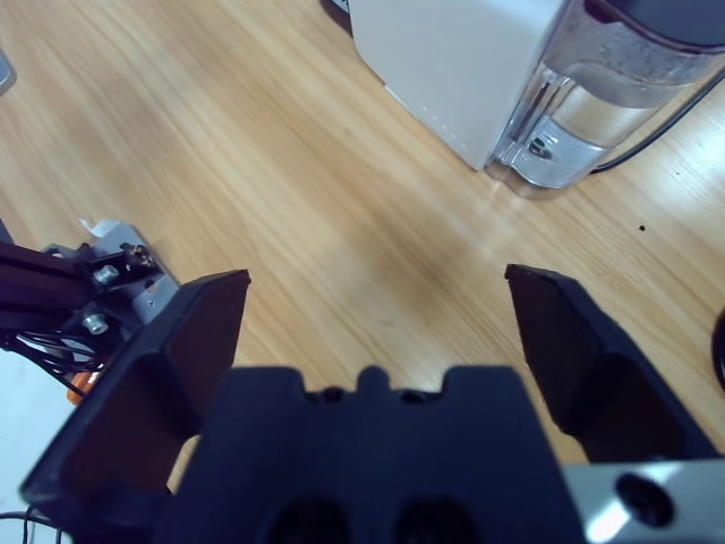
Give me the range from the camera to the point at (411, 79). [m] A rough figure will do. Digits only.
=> 0.28
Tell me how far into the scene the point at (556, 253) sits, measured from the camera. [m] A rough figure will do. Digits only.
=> 0.29
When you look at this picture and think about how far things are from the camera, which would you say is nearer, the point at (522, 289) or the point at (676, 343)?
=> point at (522, 289)
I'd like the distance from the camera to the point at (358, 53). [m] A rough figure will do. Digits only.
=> 0.33
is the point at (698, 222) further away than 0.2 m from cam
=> Yes
